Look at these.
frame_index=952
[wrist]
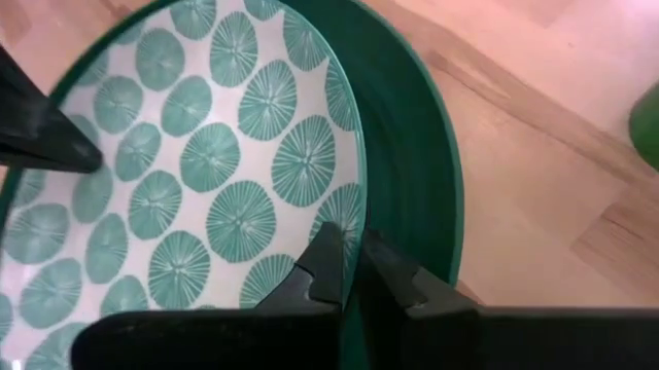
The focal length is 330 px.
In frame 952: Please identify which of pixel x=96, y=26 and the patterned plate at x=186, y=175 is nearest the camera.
the patterned plate at x=186, y=175
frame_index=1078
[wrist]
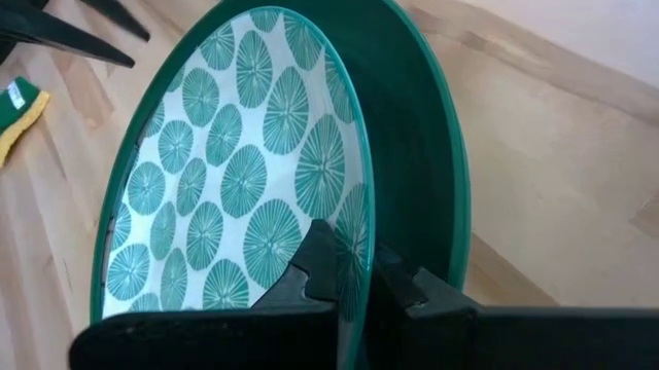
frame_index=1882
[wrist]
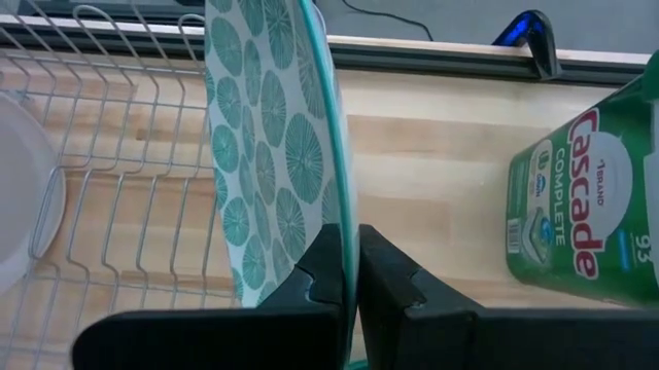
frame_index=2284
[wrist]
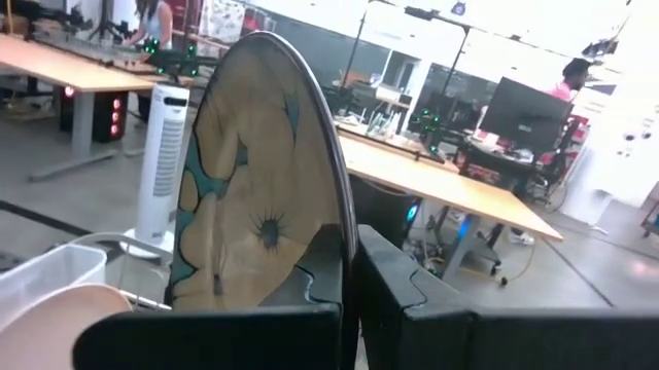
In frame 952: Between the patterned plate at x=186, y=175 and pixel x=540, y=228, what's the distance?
6.8 inches
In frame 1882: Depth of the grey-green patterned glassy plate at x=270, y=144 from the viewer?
5.6 inches
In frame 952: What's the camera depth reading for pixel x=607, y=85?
6.5 inches
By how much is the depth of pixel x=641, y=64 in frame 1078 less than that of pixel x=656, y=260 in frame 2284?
167.2 inches
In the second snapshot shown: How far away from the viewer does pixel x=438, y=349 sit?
1.8 inches
